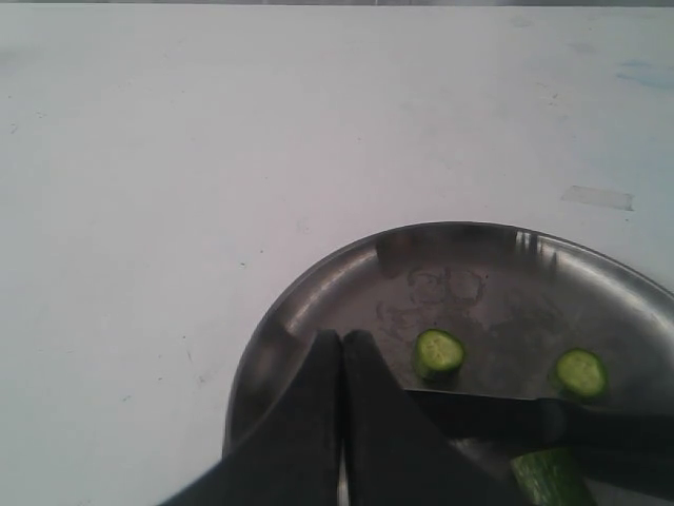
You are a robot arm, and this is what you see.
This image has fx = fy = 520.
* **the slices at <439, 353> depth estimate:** 0.262 metres.
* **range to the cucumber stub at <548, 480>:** 0.215 metres.
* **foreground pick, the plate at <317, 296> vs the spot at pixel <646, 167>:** The plate at <317, 296>.
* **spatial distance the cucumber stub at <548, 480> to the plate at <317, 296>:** 0.142 metres.
